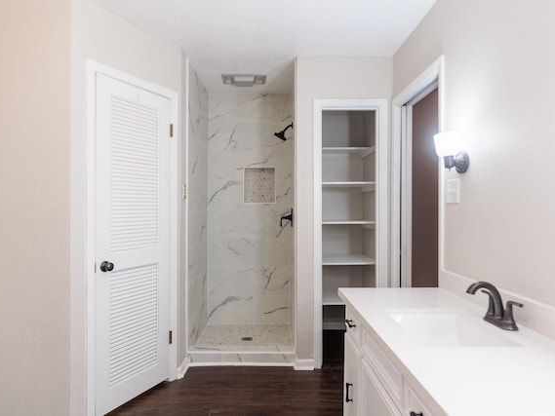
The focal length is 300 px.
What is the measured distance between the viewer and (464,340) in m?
1.26

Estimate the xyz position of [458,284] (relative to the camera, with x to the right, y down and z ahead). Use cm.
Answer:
(93, 40, 159)

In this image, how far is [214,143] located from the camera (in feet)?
11.2

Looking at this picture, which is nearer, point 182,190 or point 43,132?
point 43,132

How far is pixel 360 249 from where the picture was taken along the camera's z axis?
10.7ft

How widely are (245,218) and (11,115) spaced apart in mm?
2178

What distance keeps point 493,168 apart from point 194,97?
2.41m

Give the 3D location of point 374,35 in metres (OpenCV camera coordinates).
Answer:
(0.71, -1.27, 2.26)

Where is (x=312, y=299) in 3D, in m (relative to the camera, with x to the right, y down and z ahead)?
(0.29, 0.77, 2.56)

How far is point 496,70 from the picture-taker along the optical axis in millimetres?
1340

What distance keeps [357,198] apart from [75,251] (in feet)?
8.49

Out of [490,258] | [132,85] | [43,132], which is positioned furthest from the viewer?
[132,85]

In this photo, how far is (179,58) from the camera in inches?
95.3

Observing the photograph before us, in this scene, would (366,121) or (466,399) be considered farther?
(366,121)

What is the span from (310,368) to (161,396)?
118cm

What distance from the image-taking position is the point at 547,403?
2.35ft

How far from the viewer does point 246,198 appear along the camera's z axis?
3436 mm

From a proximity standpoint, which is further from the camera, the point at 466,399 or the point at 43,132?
the point at 43,132

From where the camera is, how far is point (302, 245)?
2.56 metres

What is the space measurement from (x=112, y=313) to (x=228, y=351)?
1.12m

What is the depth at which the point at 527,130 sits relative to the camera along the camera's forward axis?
3.89 ft

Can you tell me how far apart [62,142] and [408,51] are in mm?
2421

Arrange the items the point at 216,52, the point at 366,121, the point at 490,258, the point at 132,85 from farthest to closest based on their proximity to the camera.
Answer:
the point at 366,121 > the point at 216,52 > the point at 132,85 > the point at 490,258
